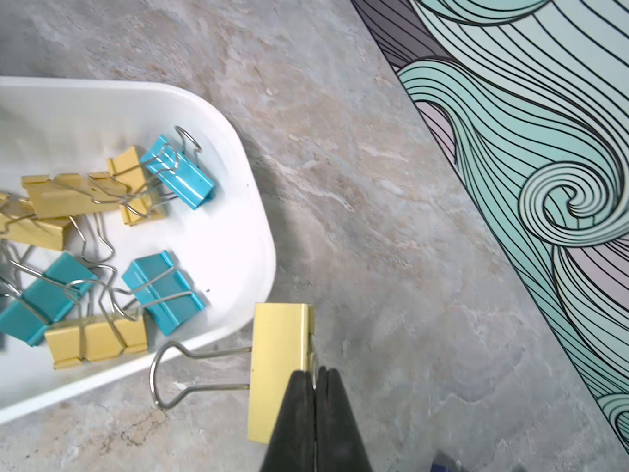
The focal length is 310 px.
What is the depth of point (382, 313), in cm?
32.4
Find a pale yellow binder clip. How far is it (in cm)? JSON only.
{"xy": [2, 215], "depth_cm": 19.5}
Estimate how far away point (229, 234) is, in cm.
24.5
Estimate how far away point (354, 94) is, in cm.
42.6
